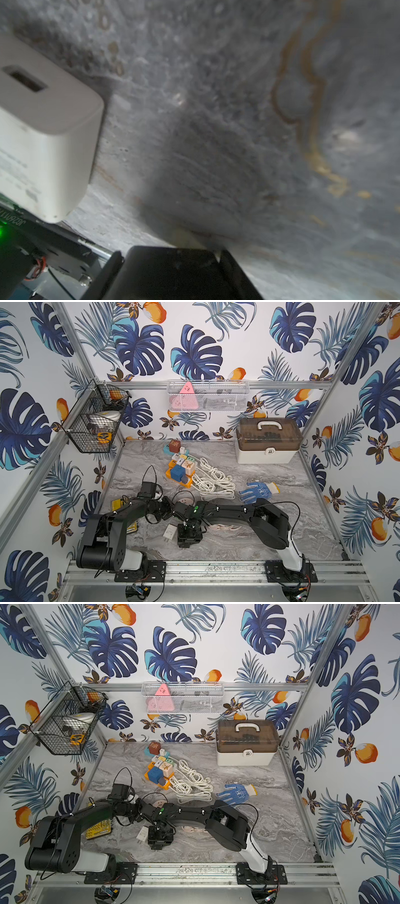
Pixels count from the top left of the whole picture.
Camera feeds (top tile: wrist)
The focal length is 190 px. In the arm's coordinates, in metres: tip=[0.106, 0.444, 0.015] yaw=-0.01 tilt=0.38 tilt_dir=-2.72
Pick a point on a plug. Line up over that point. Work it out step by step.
Plug: pixel (9, 116)
Spot straight below the gripper: (181, 244)
Gap right in the image ≈ -0.041 m
Gap up in the image ≈ 0.076 m
Image right, in the arm's axes = (cos(yaw), sin(yaw)) = (cos(-0.01), sin(-0.01)) = (1.000, -0.010)
Image up, in the arm's axes = (-sin(yaw), cos(yaw)) = (0.010, 1.000)
Move = gap right × image right + gap up × image up = -0.041 × (1.000, -0.010) + 0.076 × (0.010, 1.000) = (-0.040, 0.076) m
New position = tip + move = (0.106, 0.444) + (-0.040, 0.076) = (0.066, 0.520) m
Length of the move = √((-0.040)² + 0.076²) = 0.086 m
Lined up before moving (within 0.02 m)? 0.086 ≥ 0.02, so no
